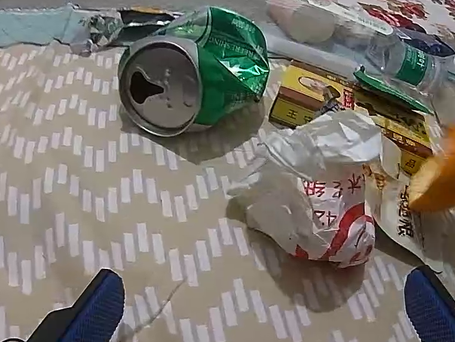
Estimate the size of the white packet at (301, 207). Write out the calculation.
Actual size ≈ 6.0 cm
Endpoints: (298, 256), (308, 123)
Size in pixels = √((308 - 298)² + (256 - 123)²) = 133 px
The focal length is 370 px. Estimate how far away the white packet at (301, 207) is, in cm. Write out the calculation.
Distance = focal length × actual size / size in pixels = 370 × 6.0 / 133 = 16.7 cm
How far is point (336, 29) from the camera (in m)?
0.314
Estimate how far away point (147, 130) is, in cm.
20.9
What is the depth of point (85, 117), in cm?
20.6
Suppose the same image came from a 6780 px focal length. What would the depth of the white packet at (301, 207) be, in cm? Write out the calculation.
Distance = focal length × actual size / size in pixels = 6780 × 6.0 / 133 = 305.9 cm
